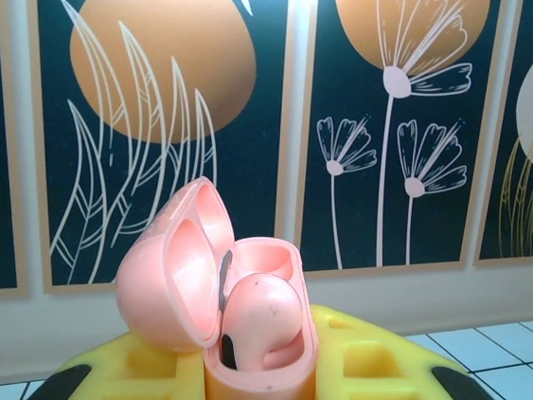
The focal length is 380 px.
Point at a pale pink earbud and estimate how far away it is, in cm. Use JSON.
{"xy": [262, 320], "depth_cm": 6.6}
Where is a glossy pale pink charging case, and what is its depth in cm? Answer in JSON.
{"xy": [168, 276], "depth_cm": 5.9}
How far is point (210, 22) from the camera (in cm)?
48.4
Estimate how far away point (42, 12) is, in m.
0.436
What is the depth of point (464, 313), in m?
0.681
